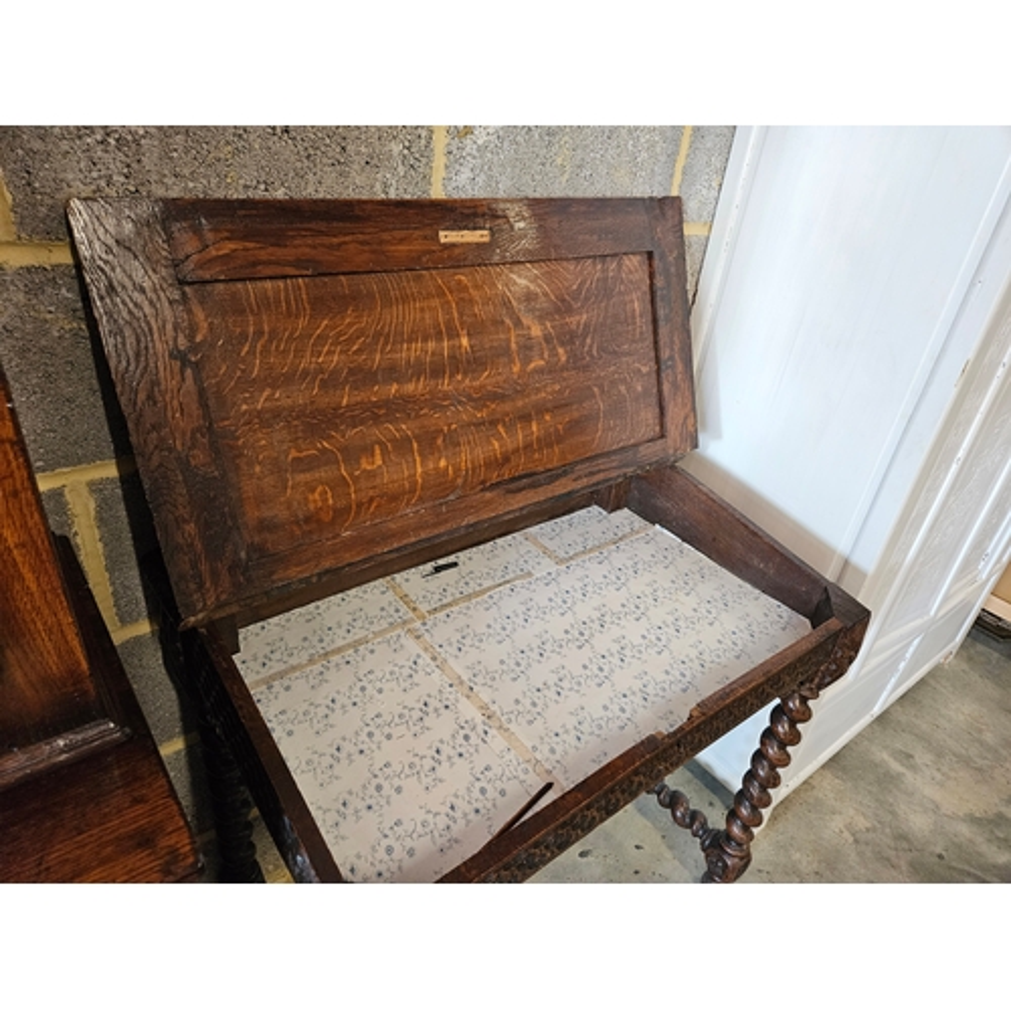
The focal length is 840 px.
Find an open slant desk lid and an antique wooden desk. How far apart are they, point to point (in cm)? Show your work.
Open slant desk lid: pixel (379, 369), depth ≈ 103.0 cm
Antique wooden desk: pixel (445, 526), depth ≈ 110.7 cm
Gap in the image plane ≈ 20.9 cm
Depth gap = 110.7 - 103.0 = 7.7 cm
Straight-line distance = √(gap in the image plane² + depth gap²) = √(20.9² + 7.7²) = 22.3 cm
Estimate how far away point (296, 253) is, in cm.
95.7
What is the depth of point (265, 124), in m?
0.978
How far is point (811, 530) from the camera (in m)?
1.526
